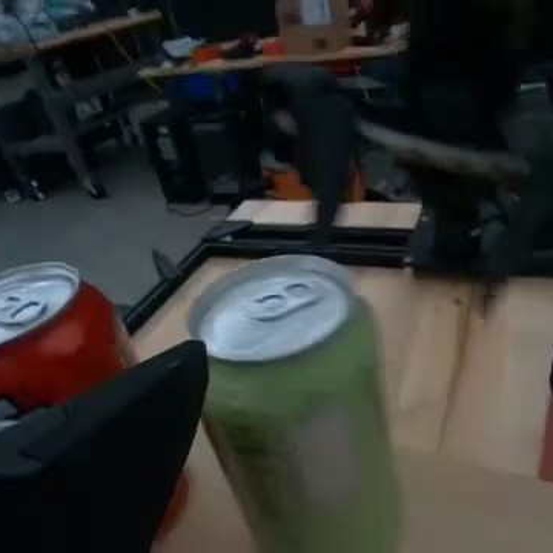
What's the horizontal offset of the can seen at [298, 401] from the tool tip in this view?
Left 2.1 cm

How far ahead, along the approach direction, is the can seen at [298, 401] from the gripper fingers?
2.0 cm

